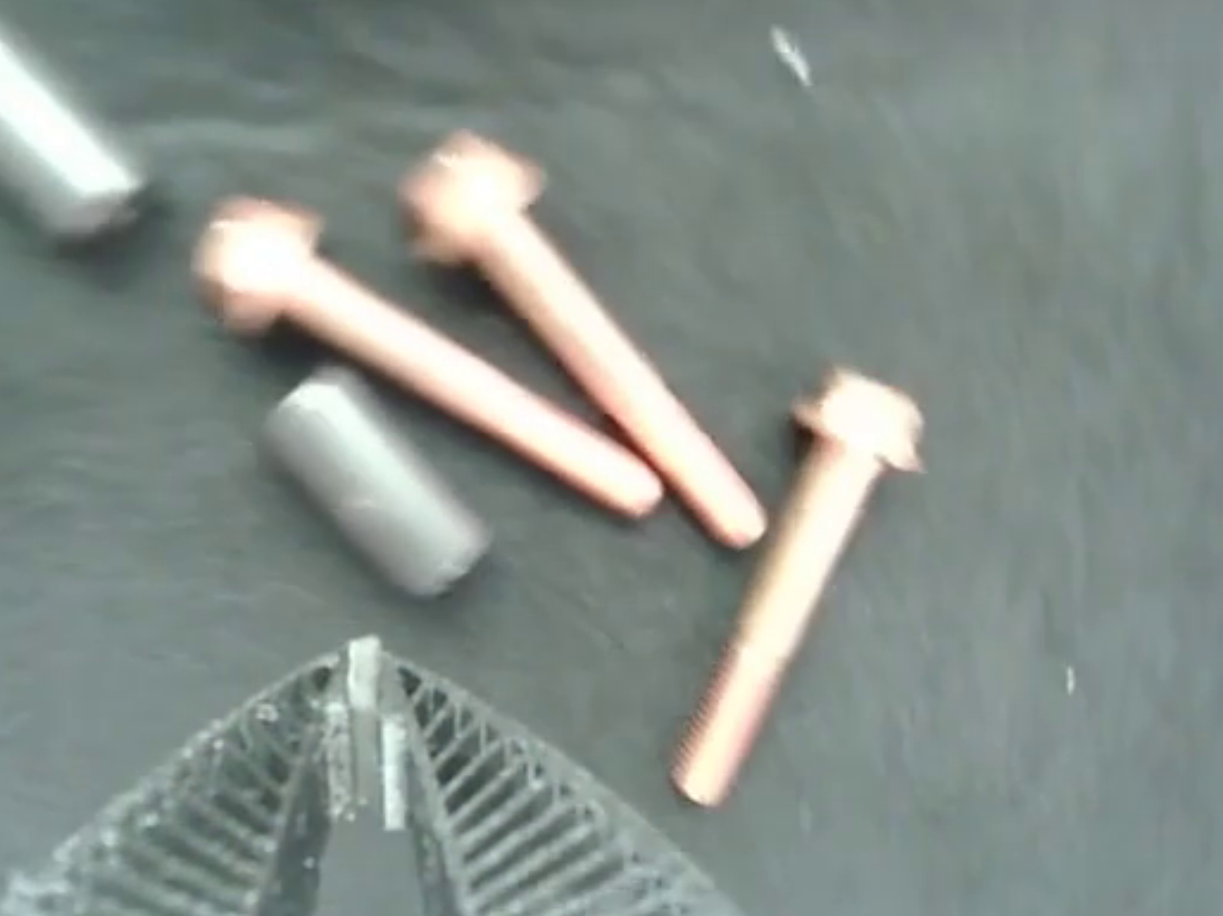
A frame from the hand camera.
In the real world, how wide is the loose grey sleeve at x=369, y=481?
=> about 0.6 in
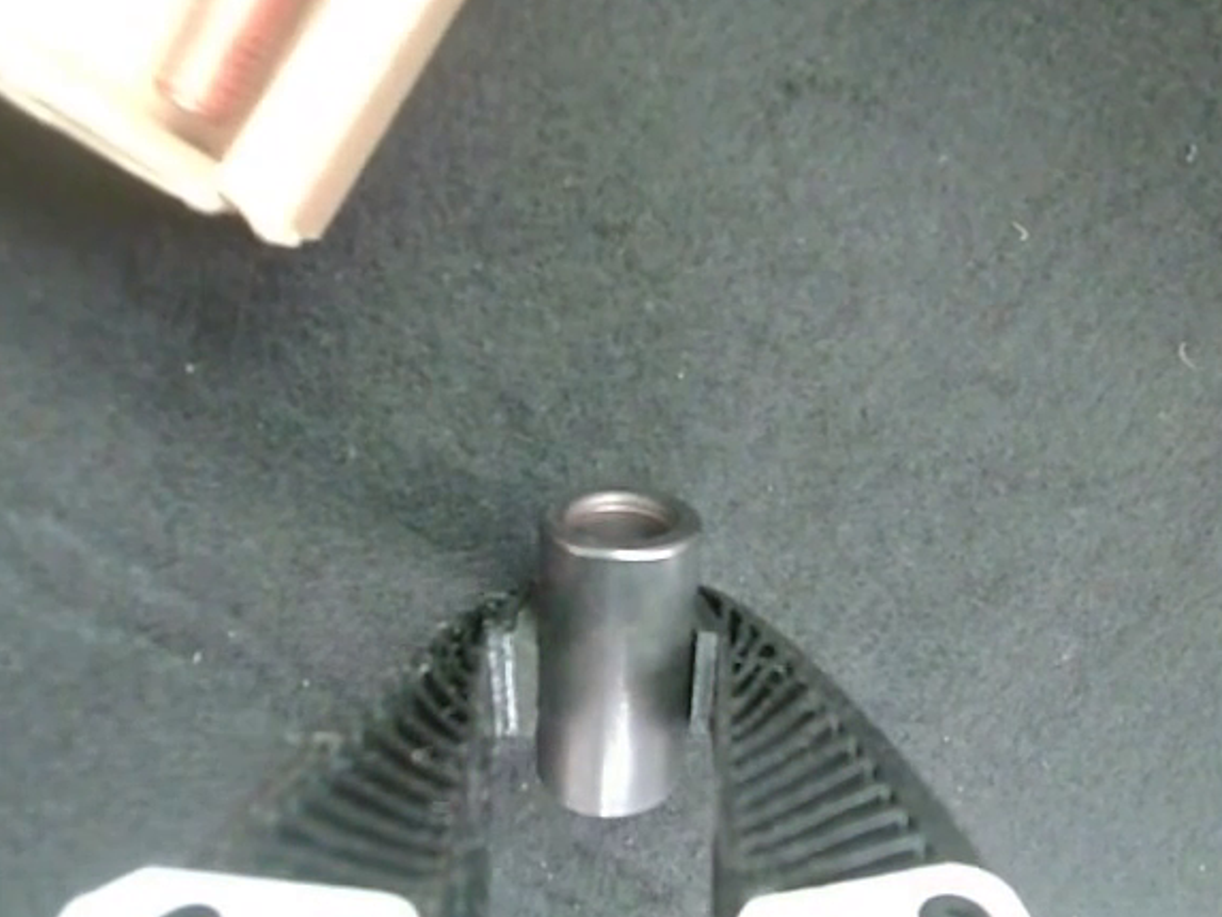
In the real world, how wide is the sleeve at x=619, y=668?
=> about 0.8 in
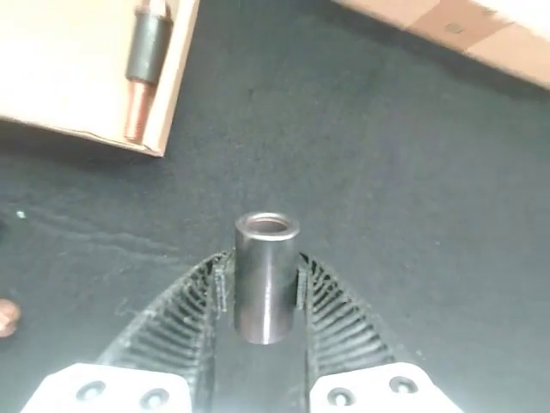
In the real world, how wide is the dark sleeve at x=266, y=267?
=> about 0.7 in
